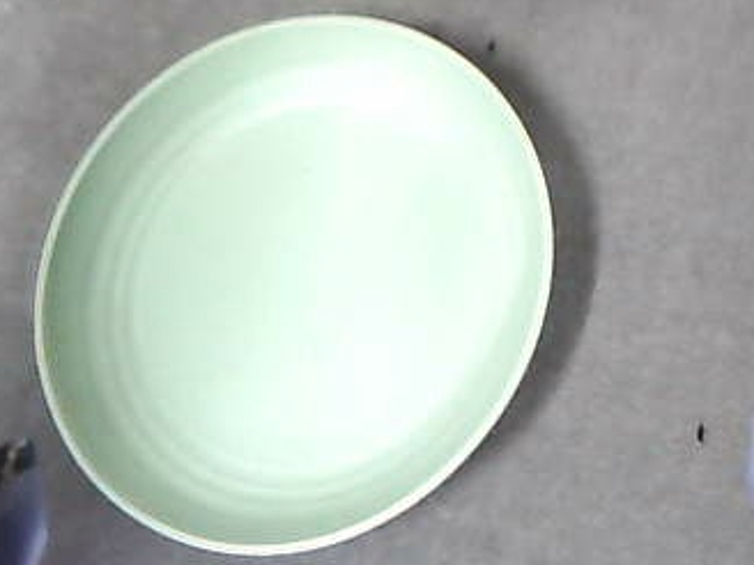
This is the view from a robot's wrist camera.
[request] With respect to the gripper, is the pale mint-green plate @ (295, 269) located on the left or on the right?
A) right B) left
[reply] B
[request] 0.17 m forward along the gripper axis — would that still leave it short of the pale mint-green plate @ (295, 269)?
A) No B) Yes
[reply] B
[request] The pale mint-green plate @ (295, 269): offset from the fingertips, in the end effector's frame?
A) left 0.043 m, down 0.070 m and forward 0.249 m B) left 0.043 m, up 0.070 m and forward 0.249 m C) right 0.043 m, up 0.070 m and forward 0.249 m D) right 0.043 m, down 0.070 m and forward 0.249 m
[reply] A
